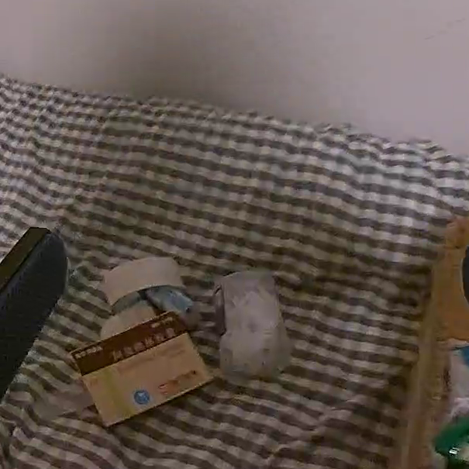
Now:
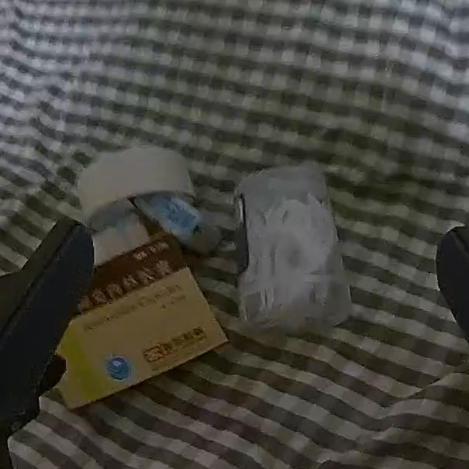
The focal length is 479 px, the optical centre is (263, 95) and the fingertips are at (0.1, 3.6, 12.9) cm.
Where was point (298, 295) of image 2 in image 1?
[256, 351]
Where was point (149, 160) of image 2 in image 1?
[155, 266]
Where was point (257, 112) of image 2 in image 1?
[225, 234]
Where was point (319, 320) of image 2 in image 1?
[270, 367]
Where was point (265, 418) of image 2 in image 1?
[238, 427]
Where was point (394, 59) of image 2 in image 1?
[319, 201]
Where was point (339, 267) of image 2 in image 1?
[283, 335]
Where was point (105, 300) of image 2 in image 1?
[132, 353]
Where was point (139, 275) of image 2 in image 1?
[155, 337]
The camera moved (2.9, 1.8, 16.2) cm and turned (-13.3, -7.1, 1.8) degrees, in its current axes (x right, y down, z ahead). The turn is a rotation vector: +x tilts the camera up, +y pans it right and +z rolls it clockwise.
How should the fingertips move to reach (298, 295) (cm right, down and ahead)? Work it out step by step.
In image 1: (256, 351)
Lens distortion: too large to triangulate
Depth ≈ 23.9 cm
Right of the camera ≈ 1.9 cm
Down from the camera ≈ 10.7 cm
From the fingertips = (right, down, depth) - fingertips = (1.9, 10.7, 23.9) - (0.1, 3.6, 12.9) = (1.8, 7.1, 11.0) cm
Between the fingers? no
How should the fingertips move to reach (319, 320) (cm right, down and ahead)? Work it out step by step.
In image 1: (270, 367)
Lens distortion: too large to triangulate
Depth ≈ 24.5 cm
Right of the camera ≈ 3.2 cm
Down from the camera ≈ 12.6 cm
From the fingertips = (right, down, depth) - fingertips = (3.2, 12.6, 24.5) - (0.1, 3.6, 12.9) = (3.1, 9.0, 11.6) cm
Between the fingers? no
